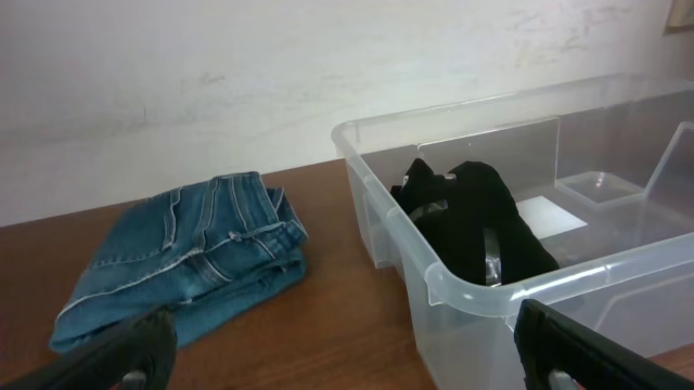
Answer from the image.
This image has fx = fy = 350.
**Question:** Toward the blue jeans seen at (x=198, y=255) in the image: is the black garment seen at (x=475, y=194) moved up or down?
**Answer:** Down

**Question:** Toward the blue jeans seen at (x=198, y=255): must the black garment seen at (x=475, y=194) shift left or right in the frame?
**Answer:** Left

